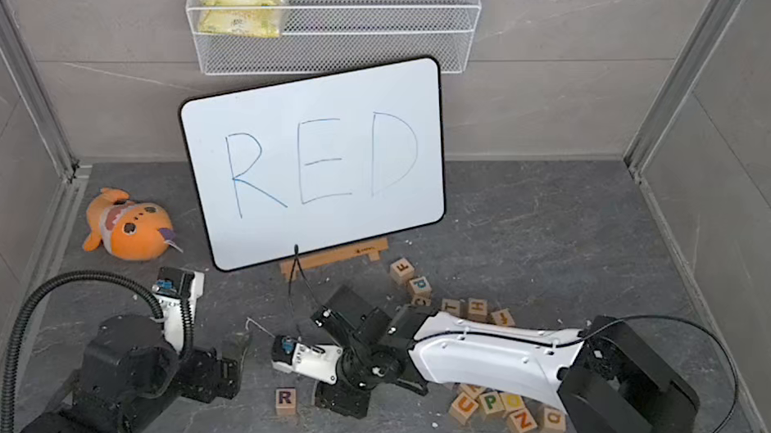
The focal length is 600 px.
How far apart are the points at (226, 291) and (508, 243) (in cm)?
52.2
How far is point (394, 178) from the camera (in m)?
1.01
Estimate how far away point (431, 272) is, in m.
1.06
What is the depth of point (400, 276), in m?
1.03
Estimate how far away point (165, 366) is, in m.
0.62
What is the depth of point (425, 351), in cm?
62.2
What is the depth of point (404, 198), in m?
1.02
